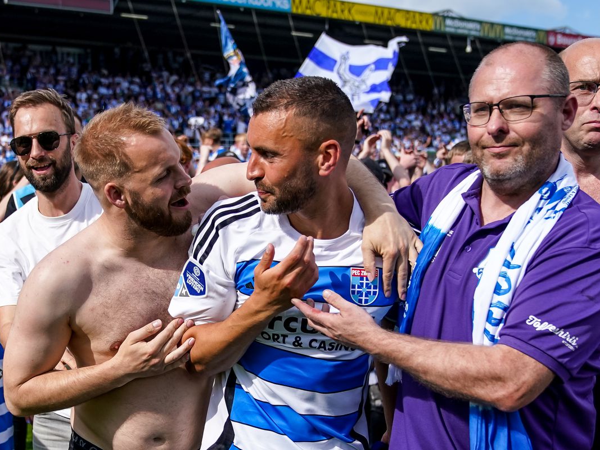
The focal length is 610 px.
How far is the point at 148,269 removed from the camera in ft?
8.23

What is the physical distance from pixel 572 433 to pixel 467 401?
0.33 metres

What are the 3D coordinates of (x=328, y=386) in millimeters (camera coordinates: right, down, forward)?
(103, 588, 2232)

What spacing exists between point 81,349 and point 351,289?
1.13 meters

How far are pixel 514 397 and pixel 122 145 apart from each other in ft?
5.38

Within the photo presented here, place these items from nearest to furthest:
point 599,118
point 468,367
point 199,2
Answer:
point 468,367
point 599,118
point 199,2

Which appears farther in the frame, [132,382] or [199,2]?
[199,2]

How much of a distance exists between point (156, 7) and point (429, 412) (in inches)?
948

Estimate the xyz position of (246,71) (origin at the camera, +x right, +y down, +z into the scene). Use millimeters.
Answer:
(-1009, -2866, 11447)

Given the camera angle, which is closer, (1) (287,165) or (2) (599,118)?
(1) (287,165)

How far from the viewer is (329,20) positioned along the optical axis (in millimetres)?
26021

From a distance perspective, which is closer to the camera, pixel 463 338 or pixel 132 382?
pixel 463 338

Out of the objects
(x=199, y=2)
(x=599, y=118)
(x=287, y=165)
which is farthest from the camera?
(x=199, y=2)

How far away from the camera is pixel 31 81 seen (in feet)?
75.2

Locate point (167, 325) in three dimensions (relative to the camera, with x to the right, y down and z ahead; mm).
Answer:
(-507, 383, 2341)

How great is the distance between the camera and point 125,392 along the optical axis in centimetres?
246

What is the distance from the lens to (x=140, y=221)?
7.81ft

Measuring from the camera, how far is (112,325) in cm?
242

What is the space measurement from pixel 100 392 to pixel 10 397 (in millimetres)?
350

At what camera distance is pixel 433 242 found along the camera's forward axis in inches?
82.9

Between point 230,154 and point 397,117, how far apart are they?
2709cm

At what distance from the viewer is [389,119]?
3161 centimetres

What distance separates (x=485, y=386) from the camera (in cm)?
176
